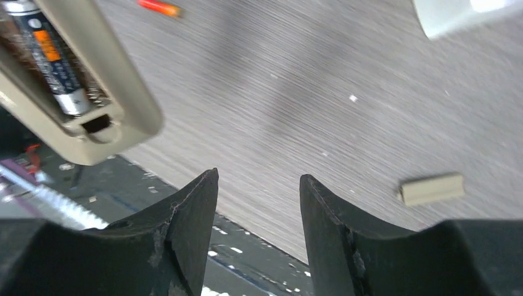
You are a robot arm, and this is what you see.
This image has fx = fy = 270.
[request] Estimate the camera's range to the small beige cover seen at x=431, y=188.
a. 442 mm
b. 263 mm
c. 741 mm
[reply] b.
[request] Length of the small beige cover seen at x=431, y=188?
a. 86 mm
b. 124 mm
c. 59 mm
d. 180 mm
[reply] c.
